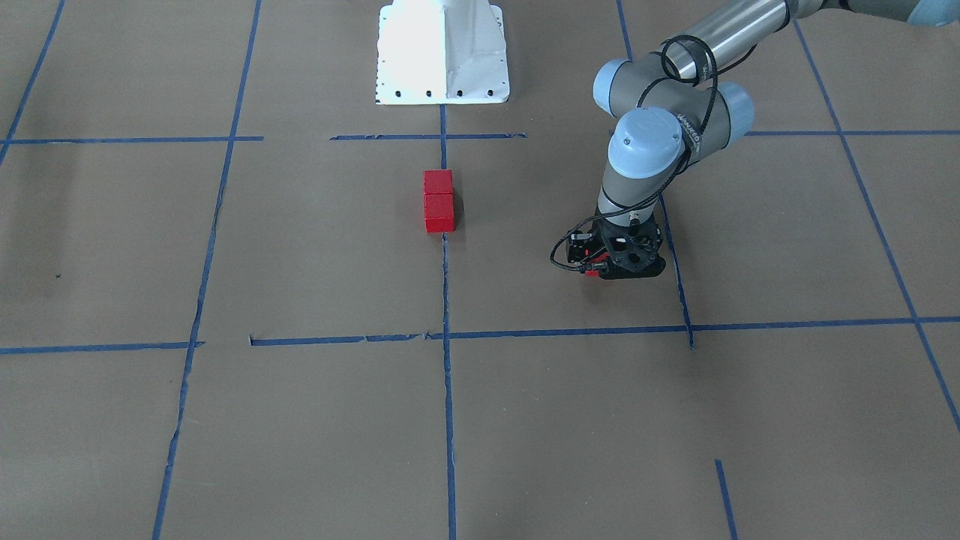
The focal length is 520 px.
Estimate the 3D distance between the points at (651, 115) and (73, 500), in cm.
91.6
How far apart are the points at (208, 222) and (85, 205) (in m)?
0.22
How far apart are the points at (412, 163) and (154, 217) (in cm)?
45.6
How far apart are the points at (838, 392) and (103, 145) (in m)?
1.34
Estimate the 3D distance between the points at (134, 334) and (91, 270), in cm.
14.8
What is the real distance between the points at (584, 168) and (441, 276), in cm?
34.8
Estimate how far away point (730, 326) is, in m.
0.86
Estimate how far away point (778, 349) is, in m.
0.85
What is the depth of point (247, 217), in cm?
91.0
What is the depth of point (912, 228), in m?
0.96
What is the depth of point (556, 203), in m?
0.95
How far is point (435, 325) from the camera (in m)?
0.84
